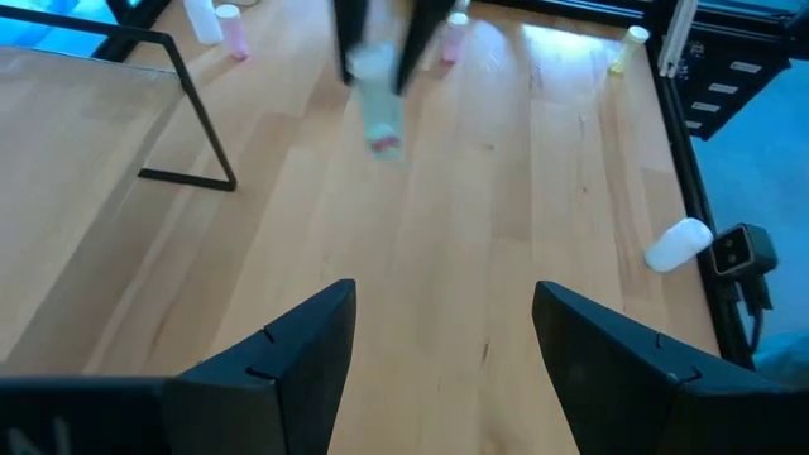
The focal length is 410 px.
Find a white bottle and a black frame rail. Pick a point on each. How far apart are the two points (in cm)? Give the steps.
White bottle: at (687, 239), depth ≈ 39.3 cm
Black frame rail: at (139, 36), depth ≈ 28.1 cm
Gap in the image plane ≈ 47.9 cm
Depth gap = 39.3 − 28.1 = 11.2 cm
Distance = √(gap in the image plane² + depth gap²) = √(47.9² + 11.2²) = 49.2 cm
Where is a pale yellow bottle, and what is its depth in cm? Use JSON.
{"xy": [636, 37], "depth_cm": 55.8}
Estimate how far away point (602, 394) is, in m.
0.074
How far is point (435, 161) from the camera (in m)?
0.484
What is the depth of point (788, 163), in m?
1.623
